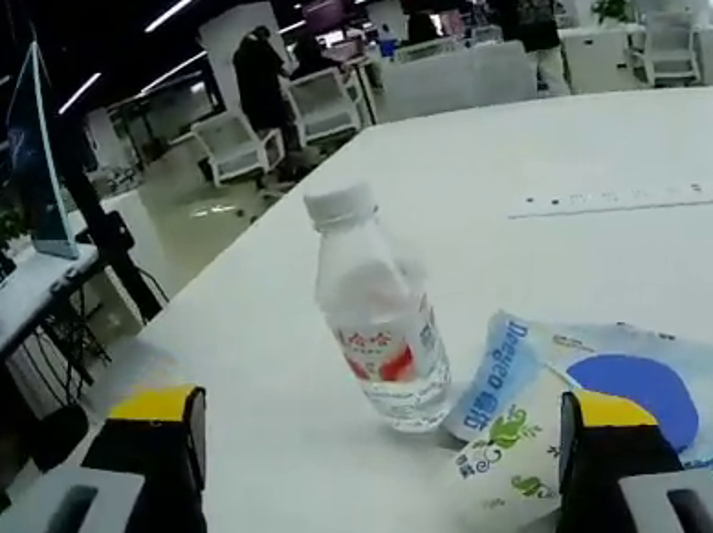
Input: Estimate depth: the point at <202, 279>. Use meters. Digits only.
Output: 0.570
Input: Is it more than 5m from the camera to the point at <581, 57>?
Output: No
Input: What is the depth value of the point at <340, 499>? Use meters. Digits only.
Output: 0.221
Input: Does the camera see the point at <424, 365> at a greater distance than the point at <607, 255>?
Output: No
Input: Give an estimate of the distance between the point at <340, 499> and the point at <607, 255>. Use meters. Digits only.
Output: 0.315
